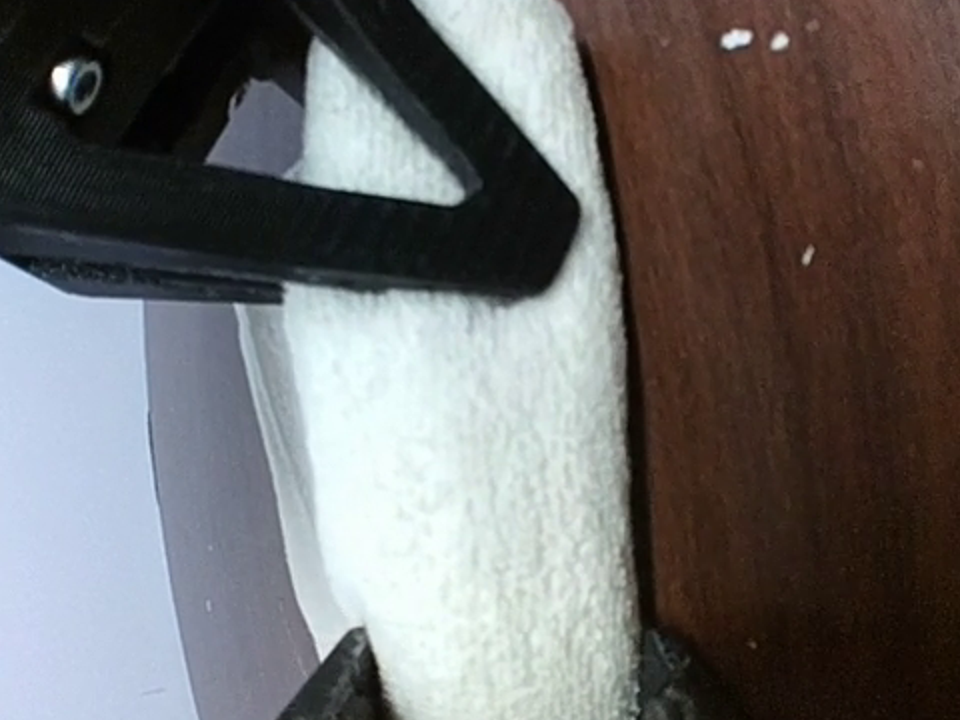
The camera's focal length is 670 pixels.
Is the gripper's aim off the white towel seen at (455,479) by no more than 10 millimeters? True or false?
False

